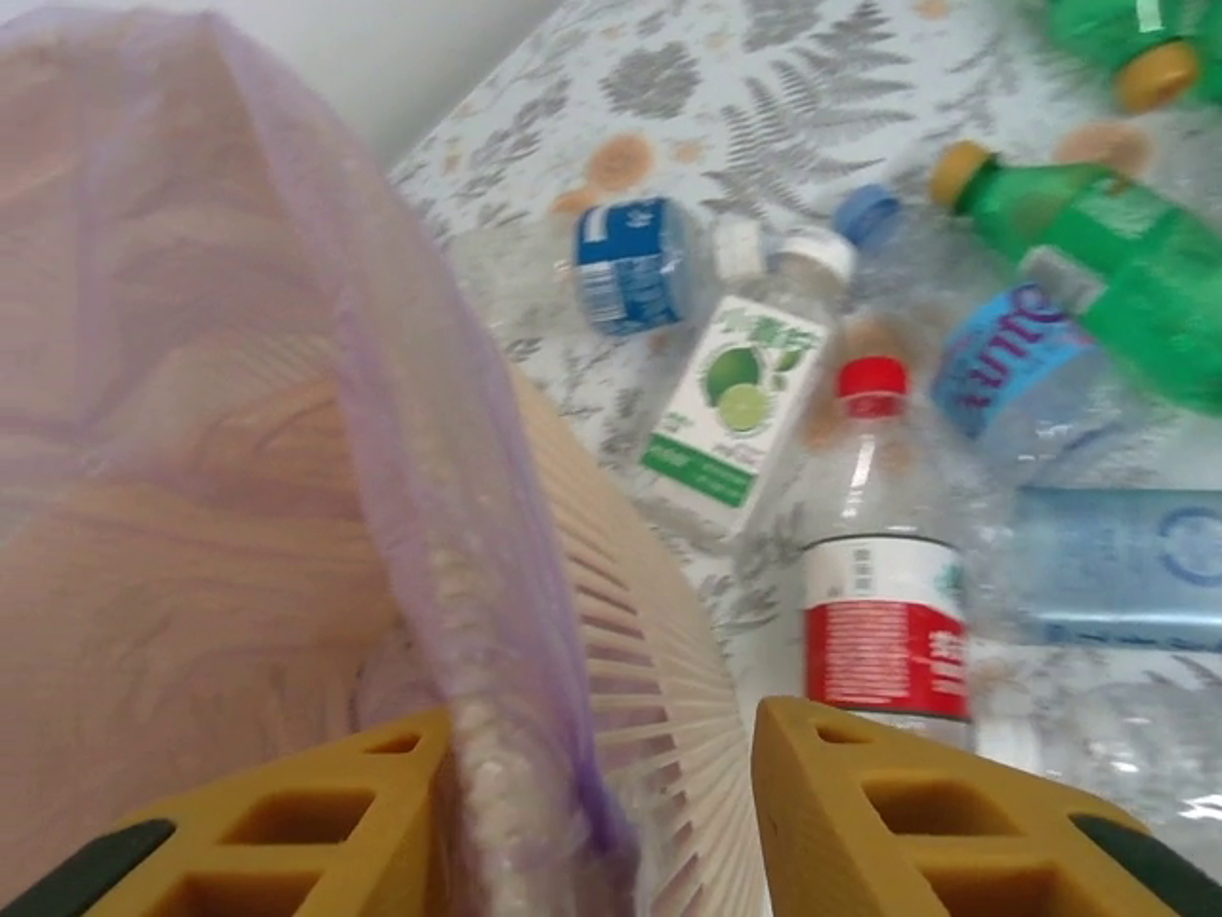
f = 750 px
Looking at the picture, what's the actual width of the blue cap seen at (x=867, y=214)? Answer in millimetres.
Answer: 29 mm
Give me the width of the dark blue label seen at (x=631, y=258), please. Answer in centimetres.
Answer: 5 cm
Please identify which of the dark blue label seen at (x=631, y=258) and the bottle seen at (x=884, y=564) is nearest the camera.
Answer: the bottle
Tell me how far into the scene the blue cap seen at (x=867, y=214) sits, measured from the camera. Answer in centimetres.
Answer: 36 cm
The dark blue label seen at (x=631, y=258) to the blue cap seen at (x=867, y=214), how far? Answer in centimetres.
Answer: 11 cm
